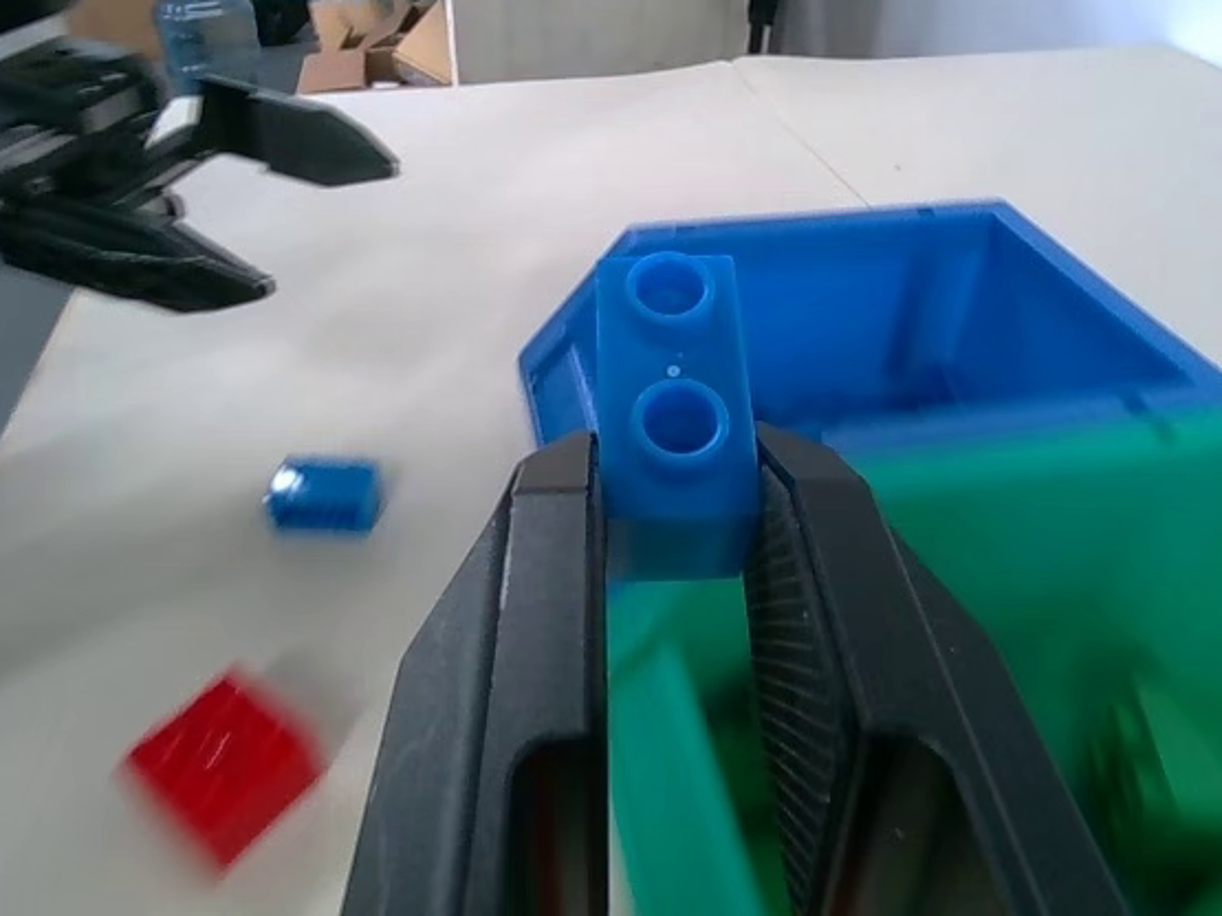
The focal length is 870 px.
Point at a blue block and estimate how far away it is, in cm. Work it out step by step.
Location: (677, 452)
Endpoints: (663, 253), (686, 578)
Span in the image = sqrt((686 - 663)^2 + (578 - 253)^2) = 326 px
Actual span ≈ 3.7 cm
Depth = focal length * actual span / span in the image = 870 * 3.7 / 326 = 9.9 cm
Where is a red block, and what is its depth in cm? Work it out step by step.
Location: (232, 760)
Endpoints: (181, 714), (279, 816)
Span in the image = sqrt((279 - 181)^2 + (816 - 714)^2) = 141 px
Actual span ≈ 3.4 cm
Depth = focal length * actual span / span in the image = 870 * 3.4 / 141 = 21.0 cm
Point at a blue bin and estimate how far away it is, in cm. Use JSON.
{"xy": [903, 326], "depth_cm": 31.8}
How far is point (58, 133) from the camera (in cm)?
24.2
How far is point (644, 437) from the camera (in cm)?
8.8
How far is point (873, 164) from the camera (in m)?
0.544
